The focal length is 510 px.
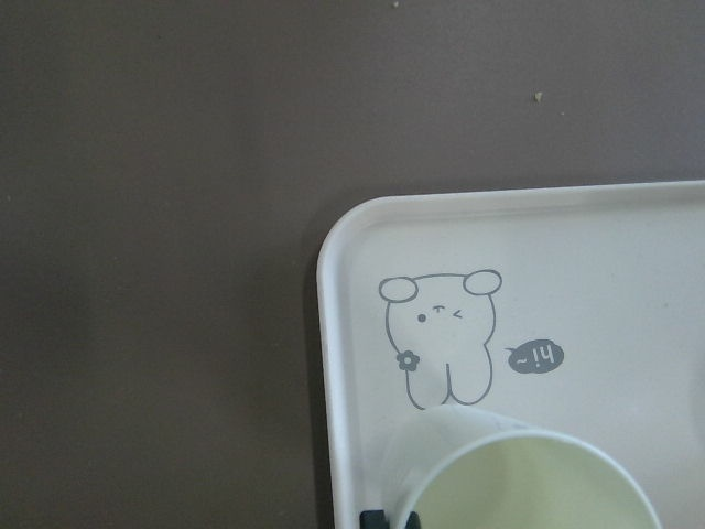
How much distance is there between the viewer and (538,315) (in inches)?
9.77

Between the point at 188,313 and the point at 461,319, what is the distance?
0.408ft

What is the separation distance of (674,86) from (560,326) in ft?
0.47

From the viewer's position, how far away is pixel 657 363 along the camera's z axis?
25.7 centimetres

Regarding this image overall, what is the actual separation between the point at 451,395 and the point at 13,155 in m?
0.22

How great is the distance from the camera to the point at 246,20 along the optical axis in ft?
0.77

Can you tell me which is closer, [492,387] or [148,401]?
[148,401]

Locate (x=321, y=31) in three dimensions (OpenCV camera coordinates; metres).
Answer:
(-0.015, -0.110, 0.239)

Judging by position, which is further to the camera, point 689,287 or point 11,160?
point 689,287

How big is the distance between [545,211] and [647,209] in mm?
55

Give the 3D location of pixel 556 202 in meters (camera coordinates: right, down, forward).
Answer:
(0.100, -0.032, 0.251)

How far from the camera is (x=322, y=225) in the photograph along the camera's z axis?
23.5 cm

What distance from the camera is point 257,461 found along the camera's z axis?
22.6 centimetres

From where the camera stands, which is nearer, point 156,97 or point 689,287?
point 156,97

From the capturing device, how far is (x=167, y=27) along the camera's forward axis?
228 millimetres

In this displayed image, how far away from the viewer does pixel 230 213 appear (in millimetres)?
229

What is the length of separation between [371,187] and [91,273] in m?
0.13

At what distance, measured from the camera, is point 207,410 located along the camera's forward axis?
224 mm

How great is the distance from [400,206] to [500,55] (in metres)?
0.09

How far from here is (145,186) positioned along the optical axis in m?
0.22

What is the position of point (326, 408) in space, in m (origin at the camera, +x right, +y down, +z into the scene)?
(-0.012, 0.062, 0.226)
